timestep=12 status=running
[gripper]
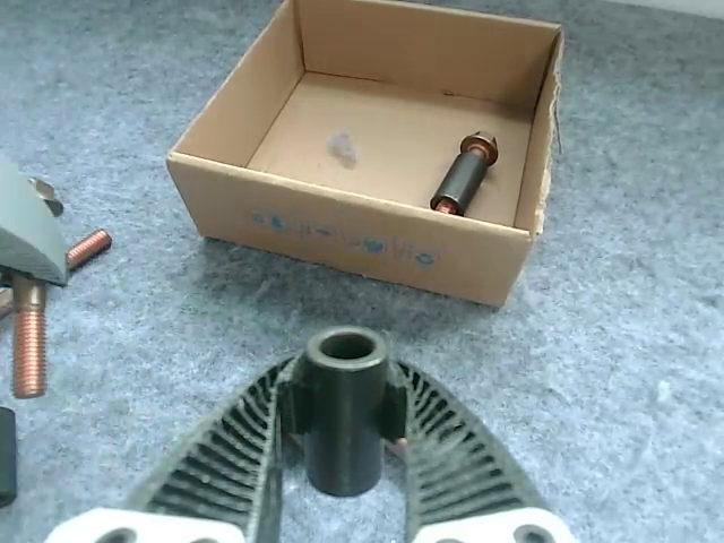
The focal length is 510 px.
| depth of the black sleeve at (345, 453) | 11.1 centimetres |
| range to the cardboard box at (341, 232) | 21.7 centimetres |
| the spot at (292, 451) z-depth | 19.7 centimetres |
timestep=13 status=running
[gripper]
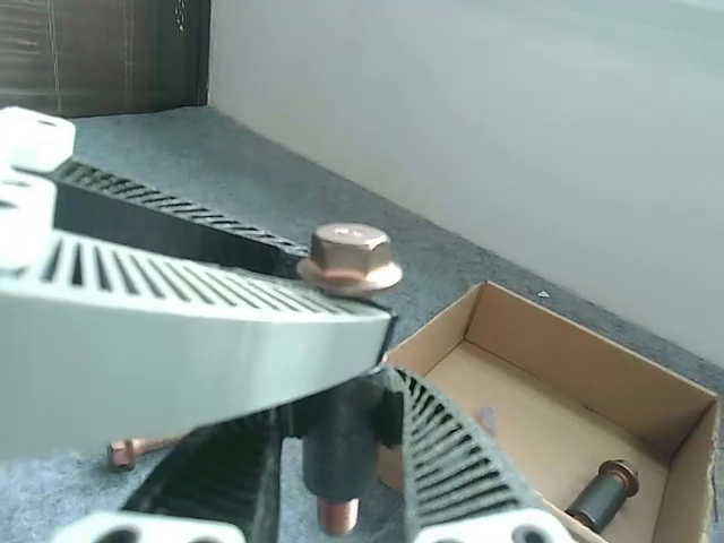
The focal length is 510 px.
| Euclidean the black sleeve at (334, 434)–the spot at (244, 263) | 4.3 centimetres |
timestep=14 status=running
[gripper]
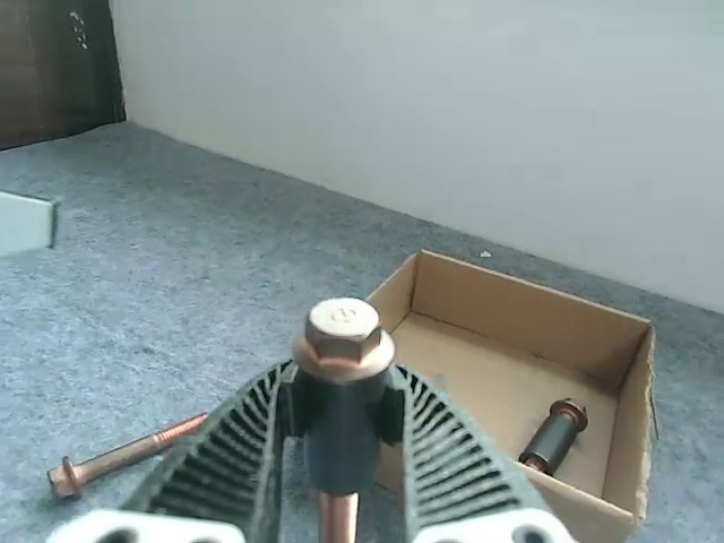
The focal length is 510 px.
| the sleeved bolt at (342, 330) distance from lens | 10.2 centimetres |
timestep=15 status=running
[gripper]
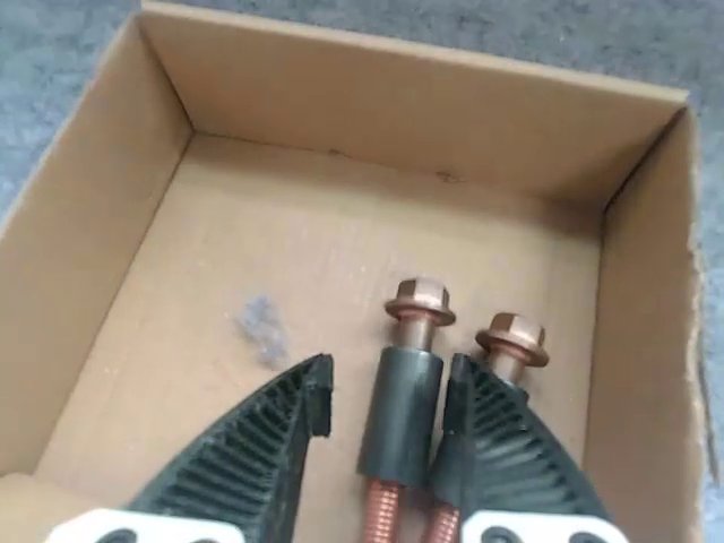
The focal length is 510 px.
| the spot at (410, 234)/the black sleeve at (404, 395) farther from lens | The spot at (410, 234) |
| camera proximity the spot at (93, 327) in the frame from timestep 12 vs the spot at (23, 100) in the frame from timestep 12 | The spot at (93, 327) in the frame from timestep 12 |
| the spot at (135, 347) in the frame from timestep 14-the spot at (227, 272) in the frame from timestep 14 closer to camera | The spot at (135, 347) in the frame from timestep 14 |
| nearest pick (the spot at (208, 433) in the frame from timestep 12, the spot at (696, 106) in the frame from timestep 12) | The spot at (208, 433) in the frame from timestep 12 |
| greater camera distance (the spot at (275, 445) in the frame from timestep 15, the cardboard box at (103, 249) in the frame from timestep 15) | The cardboard box at (103, 249) in the frame from timestep 15 |
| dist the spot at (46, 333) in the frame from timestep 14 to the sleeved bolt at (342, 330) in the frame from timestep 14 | 30.5 centimetres |
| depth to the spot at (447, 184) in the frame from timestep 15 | 17.6 centimetres |
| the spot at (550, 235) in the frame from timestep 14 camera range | 46.0 centimetres |
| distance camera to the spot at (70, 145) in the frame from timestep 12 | 29.9 centimetres |
